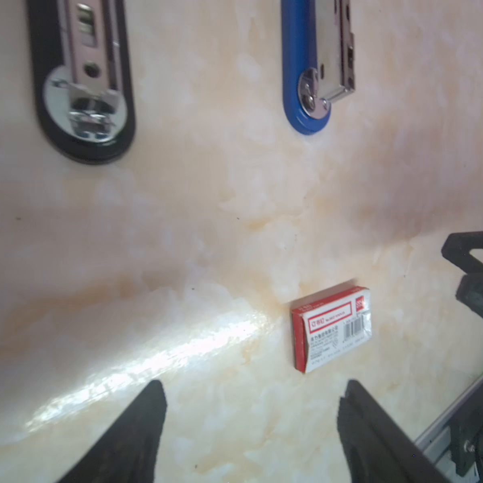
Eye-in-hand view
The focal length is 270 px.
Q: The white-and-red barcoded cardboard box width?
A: approx. 43 millimeters
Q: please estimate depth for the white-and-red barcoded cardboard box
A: approx. 190 millimeters
